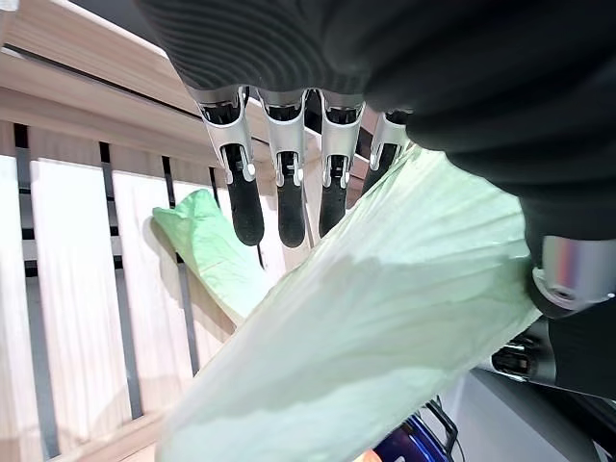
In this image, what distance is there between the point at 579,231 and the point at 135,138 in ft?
1.545

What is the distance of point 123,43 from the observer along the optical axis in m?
0.271

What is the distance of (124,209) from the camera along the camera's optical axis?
39.2 centimetres

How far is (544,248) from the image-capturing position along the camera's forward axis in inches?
3.18

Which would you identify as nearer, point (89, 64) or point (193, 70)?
point (193, 70)

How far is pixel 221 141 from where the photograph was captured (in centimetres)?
11.9

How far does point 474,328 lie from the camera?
0.110 m

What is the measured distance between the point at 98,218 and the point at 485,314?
0.416 meters

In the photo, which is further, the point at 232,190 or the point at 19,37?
the point at 19,37

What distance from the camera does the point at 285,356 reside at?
118 millimetres

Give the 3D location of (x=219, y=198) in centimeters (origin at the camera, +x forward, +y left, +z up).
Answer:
(52.1, 16.3, 9.0)

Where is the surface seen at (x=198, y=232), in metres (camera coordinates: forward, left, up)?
(0.388, 0.149, 0.023)

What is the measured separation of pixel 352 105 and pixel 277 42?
0.158 feet

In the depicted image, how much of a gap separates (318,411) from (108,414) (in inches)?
13.38

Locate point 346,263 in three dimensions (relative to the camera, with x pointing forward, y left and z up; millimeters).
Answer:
(111, -12, -5)

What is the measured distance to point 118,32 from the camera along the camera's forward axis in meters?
0.260

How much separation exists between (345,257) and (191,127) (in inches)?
15.70

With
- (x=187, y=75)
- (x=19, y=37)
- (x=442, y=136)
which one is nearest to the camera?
(x=442, y=136)

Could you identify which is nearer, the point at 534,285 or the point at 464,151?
the point at 464,151

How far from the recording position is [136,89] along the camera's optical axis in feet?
1.081

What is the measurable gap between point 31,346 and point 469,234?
39.6cm

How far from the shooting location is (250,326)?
128 millimetres

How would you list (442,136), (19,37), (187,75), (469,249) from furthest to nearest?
(19,37)
(469,249)
(187,75)
(442,136)
